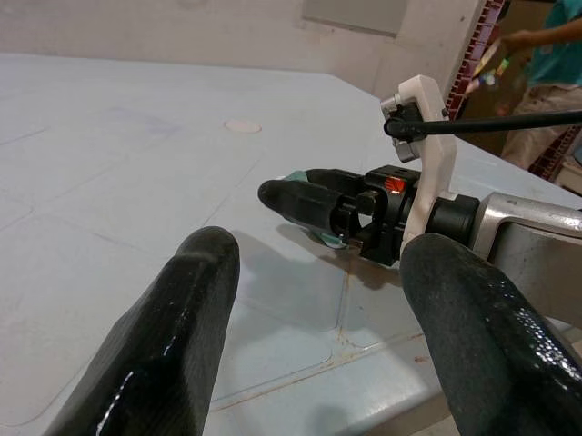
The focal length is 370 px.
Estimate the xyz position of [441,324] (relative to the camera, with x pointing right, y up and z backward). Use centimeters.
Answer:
(3.3, -2.4, -8.2)

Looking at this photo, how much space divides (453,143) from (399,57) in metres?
0.888

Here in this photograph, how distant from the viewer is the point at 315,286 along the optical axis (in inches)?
9.62

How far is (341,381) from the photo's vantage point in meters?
0.189

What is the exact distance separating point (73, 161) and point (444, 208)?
1.046 ft

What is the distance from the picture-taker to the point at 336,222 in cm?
23.8

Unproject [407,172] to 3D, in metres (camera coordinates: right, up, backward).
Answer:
(0.077, 0.029, -0.248)

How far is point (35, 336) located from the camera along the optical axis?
179 millimetres

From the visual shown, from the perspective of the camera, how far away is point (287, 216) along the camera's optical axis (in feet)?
0.843

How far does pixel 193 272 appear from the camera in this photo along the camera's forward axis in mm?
73

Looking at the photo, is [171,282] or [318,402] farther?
[318,402]

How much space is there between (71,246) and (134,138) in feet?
0.641

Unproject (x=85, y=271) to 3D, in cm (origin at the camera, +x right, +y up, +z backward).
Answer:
(-12.6, -3.4, -22.2)

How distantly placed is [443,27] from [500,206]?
100.9cm

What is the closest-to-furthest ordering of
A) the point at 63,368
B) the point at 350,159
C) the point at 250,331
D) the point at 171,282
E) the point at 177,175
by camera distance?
the point at 171,282 < the point at 63,368 < the point at 250,331 < the point at 177,175 < the point at 350,159

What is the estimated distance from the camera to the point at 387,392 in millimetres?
188

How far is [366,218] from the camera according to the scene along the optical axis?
0.227 metres

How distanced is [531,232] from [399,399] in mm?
108

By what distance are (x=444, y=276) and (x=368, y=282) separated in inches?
7.02

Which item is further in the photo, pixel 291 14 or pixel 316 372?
pixel 291 14

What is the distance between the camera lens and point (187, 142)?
41.6 cm

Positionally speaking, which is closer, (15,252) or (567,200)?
(15,252)

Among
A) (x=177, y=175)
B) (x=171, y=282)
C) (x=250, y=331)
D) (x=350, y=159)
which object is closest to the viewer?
(x=171, y=282)
